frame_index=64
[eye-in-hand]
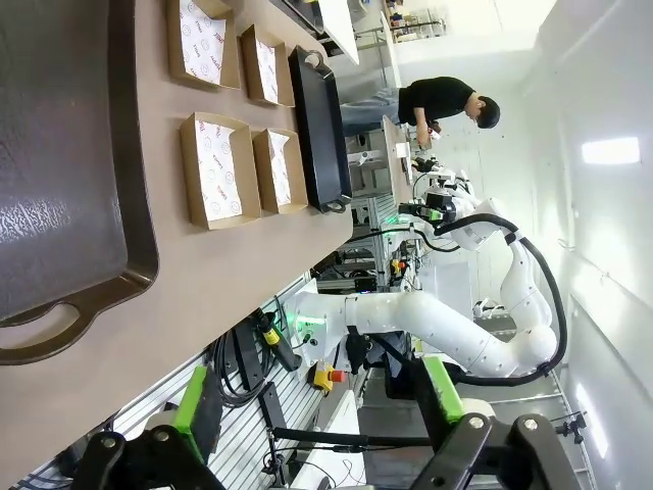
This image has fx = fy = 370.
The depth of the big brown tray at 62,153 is 0.26m.
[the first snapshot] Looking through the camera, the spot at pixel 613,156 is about 2.26m away.
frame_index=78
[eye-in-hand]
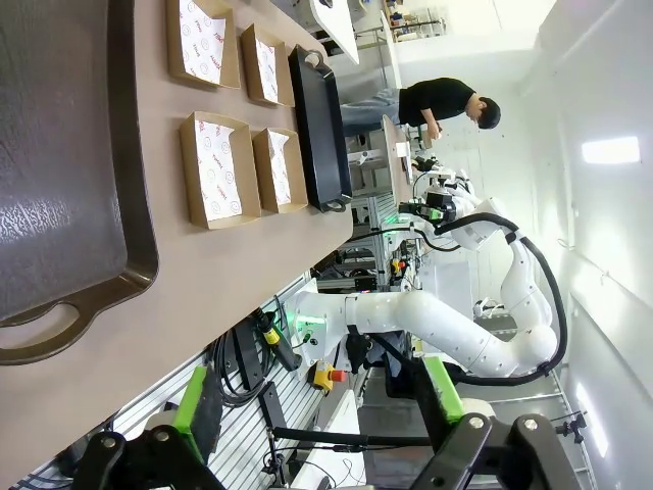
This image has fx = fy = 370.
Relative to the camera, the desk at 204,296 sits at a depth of 0.44m.
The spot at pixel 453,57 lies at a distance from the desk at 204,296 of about 4.42m.
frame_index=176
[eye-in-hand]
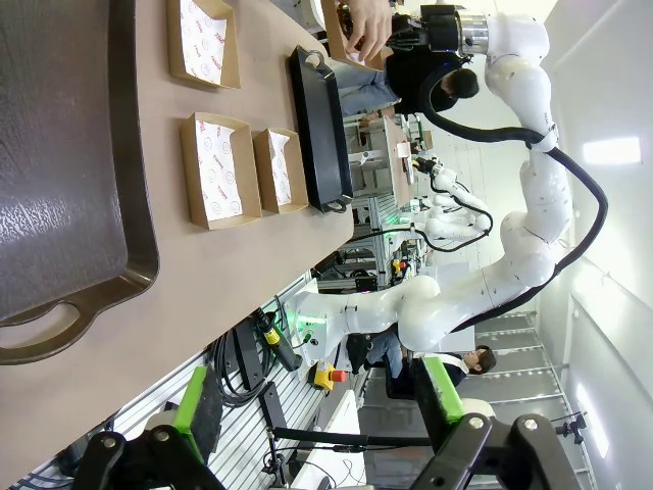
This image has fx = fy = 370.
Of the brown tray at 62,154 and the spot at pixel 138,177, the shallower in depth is the brown tray at 62,154.
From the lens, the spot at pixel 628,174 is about 2.07m away.
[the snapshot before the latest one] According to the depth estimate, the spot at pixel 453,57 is 3.80m from the camera.
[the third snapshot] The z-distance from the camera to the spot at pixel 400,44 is 0.59m.
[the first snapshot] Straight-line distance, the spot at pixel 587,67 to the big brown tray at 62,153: 3.54m.
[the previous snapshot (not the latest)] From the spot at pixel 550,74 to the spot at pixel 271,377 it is 4.21m.
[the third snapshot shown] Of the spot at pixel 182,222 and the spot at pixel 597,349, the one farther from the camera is the spot at pixel 597,349.
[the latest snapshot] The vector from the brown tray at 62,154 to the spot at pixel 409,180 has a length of 2.89m.
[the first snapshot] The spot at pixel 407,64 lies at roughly 4.03m from the camera.
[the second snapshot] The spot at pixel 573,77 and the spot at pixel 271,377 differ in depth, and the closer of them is the spot at pixel 271,377.
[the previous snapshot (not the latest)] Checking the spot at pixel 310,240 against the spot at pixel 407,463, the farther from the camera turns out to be the spot at pixel 407,463.
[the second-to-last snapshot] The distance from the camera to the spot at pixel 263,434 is 0.80m.
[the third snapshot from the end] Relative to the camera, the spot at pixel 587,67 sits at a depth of 2.31m.
